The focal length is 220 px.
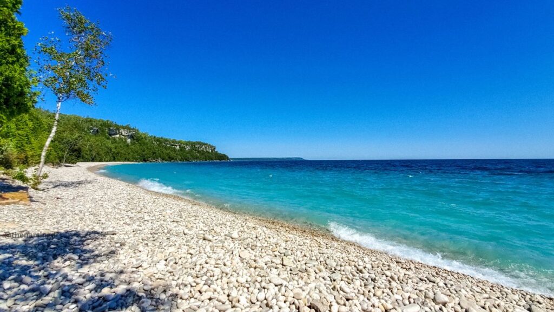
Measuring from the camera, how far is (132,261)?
5.48 metres

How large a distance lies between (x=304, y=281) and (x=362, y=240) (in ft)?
17.5

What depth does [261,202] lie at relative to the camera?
16953 millimetres

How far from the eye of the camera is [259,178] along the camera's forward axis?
36781 mm

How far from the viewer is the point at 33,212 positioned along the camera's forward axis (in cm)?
889

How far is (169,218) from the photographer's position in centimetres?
984

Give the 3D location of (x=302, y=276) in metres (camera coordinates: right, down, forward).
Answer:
(0.64, 2.99, 5.39)

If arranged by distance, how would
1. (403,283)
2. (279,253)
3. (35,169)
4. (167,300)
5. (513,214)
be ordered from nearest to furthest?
1. (167,300)
2. (403,283)
3. (279,253)
4. (513,214)
5. (35,169)

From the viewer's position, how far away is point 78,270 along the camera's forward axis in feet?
16.0

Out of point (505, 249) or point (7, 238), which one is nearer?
point (7, 238)

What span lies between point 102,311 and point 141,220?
20.0ft

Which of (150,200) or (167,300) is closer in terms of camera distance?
(167,300)

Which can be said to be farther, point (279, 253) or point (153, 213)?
point (153, 213)

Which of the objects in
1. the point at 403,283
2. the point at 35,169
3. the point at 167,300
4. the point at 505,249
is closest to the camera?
the point at 167,300

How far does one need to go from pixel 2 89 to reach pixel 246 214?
11.8 metres

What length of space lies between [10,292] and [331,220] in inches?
451

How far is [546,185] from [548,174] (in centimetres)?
1967

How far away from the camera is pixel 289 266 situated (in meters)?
5.86

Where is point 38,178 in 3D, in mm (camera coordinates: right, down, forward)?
(-15593, 1466, 14180)

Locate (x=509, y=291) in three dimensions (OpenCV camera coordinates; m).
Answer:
(6.10, 3.56, 5.70)

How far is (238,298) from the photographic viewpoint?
4426 mm

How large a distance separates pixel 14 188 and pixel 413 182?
36.8m

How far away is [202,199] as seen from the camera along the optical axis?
18.3 metres
